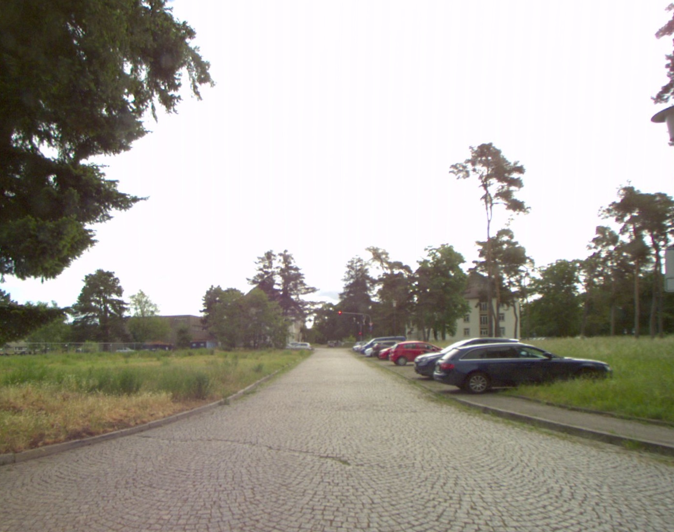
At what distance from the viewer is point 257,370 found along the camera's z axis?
20.5m

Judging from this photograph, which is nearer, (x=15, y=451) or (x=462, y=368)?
(x=15, y=451)

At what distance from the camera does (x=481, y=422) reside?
374 inches

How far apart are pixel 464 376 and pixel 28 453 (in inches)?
439

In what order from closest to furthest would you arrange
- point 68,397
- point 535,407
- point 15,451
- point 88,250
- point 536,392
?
point 15,451 → point 88,250 → point 68,397 → point 535,407 → point 536,392

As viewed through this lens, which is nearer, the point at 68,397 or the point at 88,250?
the point at 88,250

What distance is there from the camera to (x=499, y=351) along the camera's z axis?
1344 cm

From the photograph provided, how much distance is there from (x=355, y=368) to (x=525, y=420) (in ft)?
52.4

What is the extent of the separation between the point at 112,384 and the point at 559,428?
1150cm

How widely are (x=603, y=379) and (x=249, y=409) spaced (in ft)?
29.6

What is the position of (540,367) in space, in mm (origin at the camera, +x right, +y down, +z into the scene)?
(5489, 2896, 13124)

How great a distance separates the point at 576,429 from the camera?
8.30m

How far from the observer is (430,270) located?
71208 mm

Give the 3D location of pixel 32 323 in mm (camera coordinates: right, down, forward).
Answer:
(-6232, 1102, 8078)

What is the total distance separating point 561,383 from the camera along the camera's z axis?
491 inches

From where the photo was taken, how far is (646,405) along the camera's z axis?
9.13 meters

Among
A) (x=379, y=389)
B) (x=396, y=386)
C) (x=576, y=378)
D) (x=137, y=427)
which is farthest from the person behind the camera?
(x=396, y=386)

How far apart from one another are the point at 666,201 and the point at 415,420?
224ft

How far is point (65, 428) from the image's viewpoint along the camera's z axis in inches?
264

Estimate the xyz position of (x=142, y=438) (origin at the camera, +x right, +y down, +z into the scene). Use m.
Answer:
(-3.70, 3.24, 7.50)

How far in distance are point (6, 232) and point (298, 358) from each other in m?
33.9

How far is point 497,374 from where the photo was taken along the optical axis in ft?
43.1

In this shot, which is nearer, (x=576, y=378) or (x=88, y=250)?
(x=88, y=250)
